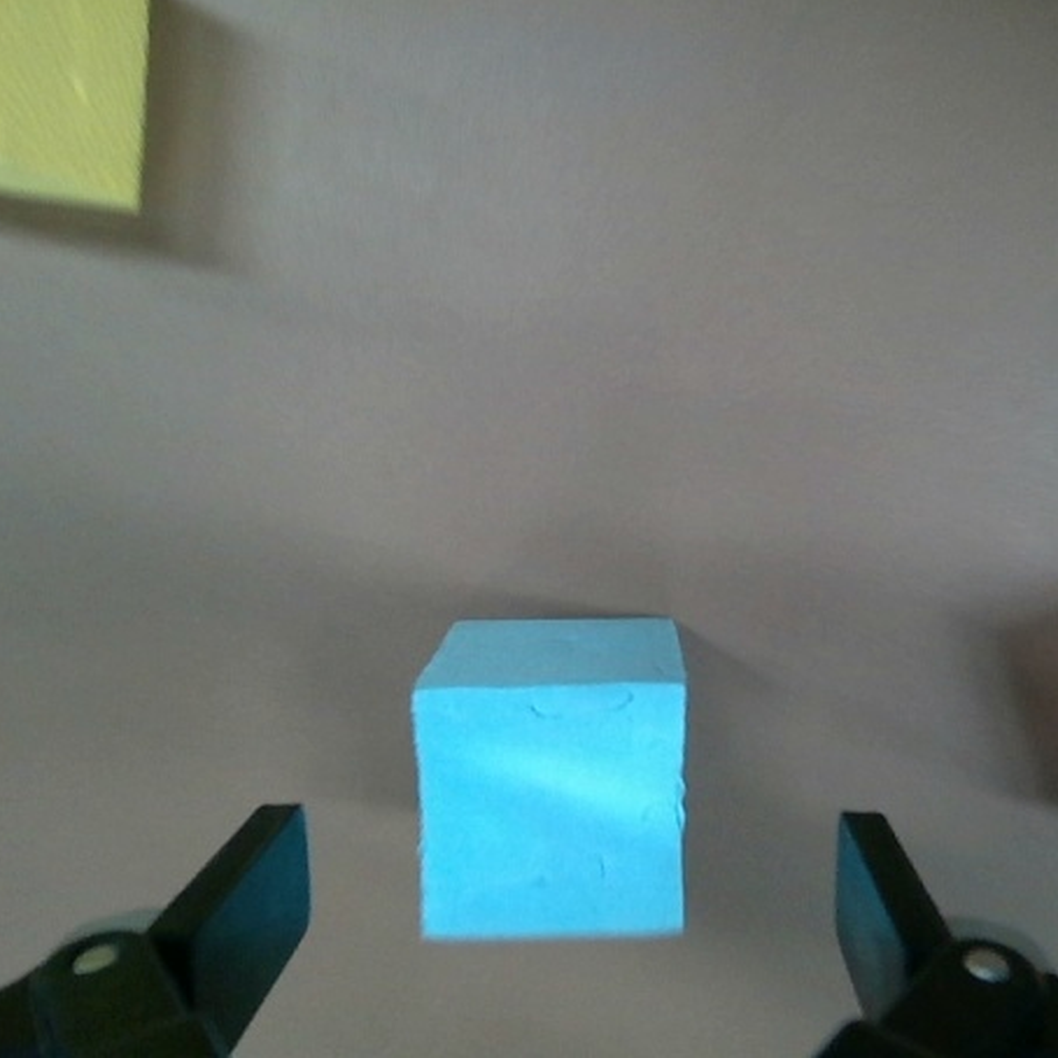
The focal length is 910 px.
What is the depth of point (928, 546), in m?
0.251
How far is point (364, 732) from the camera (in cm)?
25.8
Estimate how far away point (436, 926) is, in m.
0.202
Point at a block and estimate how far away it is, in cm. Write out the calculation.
Pixel: (553, 779)
Edges: (417, 782), (682, 776)
Apparent size = √((682 - 417)² + (782 - 776)²) = 265 px
Physical size ≈ 5.9 cm
Depth = focal length × physical size / apparent size = 910 × 5.9 / 265 = 20.3 cm
